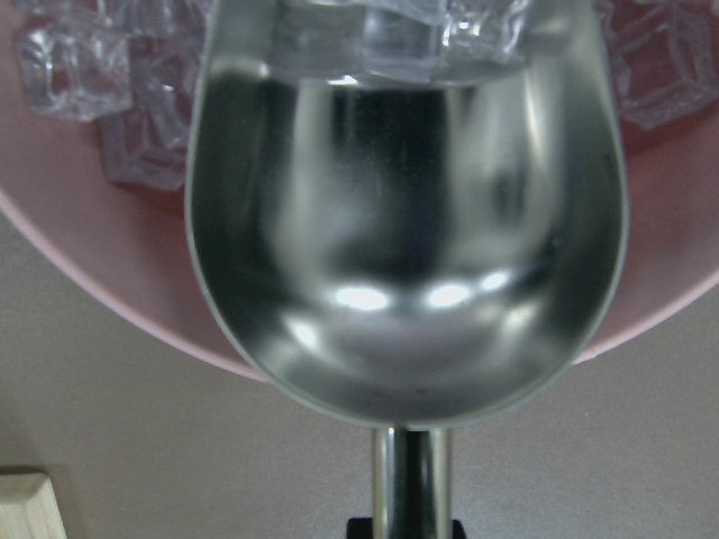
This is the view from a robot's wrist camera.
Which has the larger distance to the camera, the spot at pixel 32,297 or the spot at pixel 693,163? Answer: the spot at pixel 32,297
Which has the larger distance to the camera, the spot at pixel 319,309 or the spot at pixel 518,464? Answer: the spot at pixel 518,464
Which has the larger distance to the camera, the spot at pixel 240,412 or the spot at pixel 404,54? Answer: the spot at pixel 240,412
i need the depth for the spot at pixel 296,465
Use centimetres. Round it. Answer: 25 centimeters
